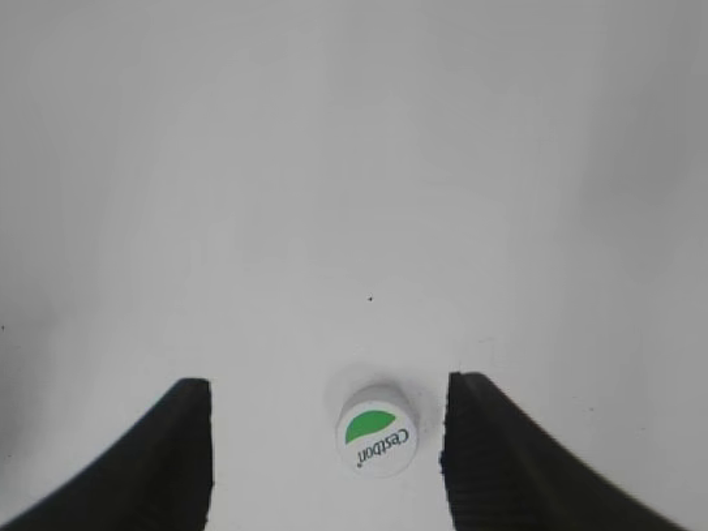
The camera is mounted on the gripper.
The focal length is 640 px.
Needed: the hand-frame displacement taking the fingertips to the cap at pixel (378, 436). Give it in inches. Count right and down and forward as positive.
(+0.8, +2.9, +3.7)

